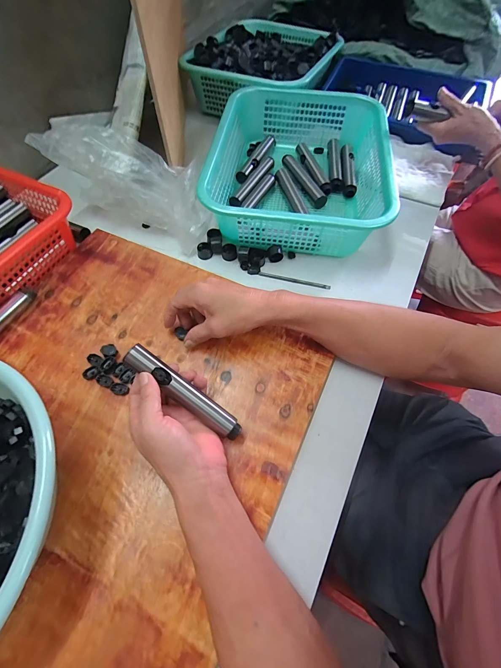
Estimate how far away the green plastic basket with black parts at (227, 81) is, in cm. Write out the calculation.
Opposite edges: (191, 85), (341, 37)
Actual span: about 36.6 cm
Span in pixels = sqrt((341 - 191)^2 + (85 - 37)^2) = 157 px
Focal length: about 300 px
Distance = focal length * actual span / span in pixels = 300 * 36.6 / 157 = 69.9 cm
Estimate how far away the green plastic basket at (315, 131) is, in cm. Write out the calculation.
Opposite edges: (196, 185), (396, 184)
Actual span: about 36.4 cm
Span in pixels = sqrt((396 - 196)^2 + (185 - 184)^2) = 200 px
Distance = focal length * actual span / span in pixels = 300 * 36.4 / 200 = 54.6 cm
